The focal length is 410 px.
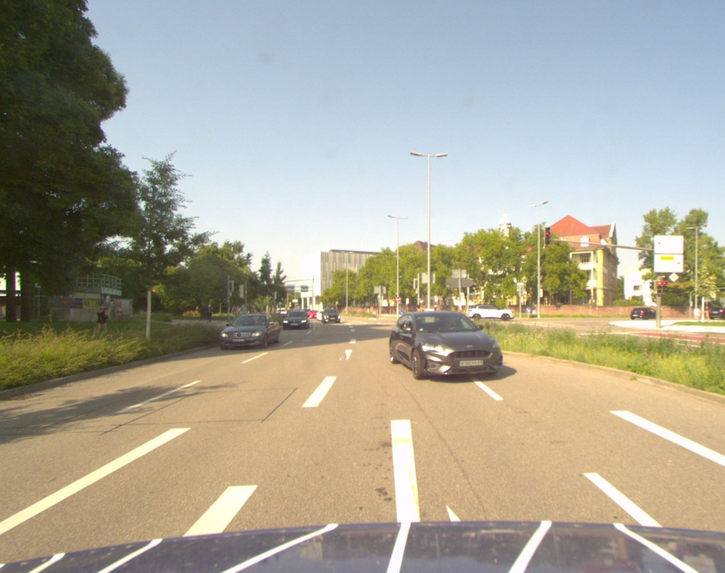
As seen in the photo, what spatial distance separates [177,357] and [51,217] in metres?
8.28

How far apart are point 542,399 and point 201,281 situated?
4741cm

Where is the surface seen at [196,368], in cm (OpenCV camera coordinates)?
(-480, 246, 1274)

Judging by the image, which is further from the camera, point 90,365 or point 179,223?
point 179,223

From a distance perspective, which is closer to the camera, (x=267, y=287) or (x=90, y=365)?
(x=90, y=365)

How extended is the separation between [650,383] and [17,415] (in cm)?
1128

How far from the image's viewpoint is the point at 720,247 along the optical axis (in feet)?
231

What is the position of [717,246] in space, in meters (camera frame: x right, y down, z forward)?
(66.10, -7.50, 70.81)

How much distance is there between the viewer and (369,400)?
7.51 meters

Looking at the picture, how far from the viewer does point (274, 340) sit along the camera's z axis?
746 inches

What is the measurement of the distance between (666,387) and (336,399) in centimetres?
595

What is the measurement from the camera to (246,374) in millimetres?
11293

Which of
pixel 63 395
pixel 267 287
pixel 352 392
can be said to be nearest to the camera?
pixel 352 392

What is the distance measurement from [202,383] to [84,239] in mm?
10960

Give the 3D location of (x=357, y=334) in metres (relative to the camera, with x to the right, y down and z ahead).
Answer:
(-0.12, 2.97, 25.39)

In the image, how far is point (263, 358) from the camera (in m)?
14.9

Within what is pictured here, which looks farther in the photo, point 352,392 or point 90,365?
point 90,365

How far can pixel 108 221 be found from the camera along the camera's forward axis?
15641mm

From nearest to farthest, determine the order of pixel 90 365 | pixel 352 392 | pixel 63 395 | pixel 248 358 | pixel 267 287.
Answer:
pixel 352 392 < pixel 63 395 < pixel 90 365 < pixel 248 358 < pixel 267 287

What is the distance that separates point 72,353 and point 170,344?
4829 millimetres

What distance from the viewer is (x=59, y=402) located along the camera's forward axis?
858 cm

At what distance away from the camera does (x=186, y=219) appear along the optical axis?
16.0 metres

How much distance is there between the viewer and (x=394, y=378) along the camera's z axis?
969cm
